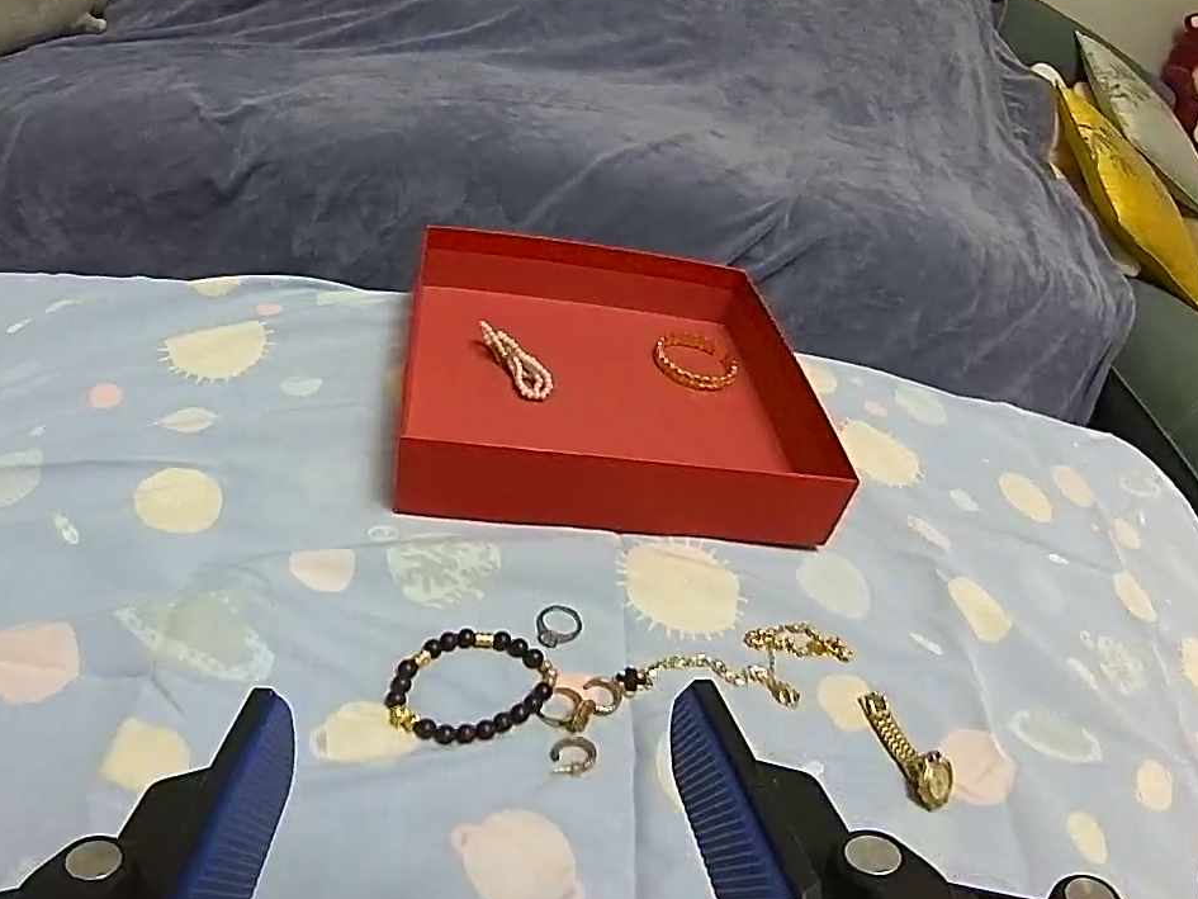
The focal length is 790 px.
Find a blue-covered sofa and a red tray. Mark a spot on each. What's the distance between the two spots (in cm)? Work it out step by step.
Blue-covered sofa: pixel (432, 64), depth ≈ 101.8 cm
Red tray: pixel (609, 492), depth ≈ 38.2 cm
Difference in the image plane ≈ 65.7 cm
Depth difference = 101.8 - 38.2 = 63.6 cm
Straight-line distance = √(difference in the image plane² + depth difference²) = √(65.7² + 63.6²) = 91.4 cm
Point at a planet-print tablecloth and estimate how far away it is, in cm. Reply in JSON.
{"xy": [0, 620], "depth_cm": 30.1}
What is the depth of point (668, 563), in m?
0.387
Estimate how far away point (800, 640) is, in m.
0.370
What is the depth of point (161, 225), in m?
0.884
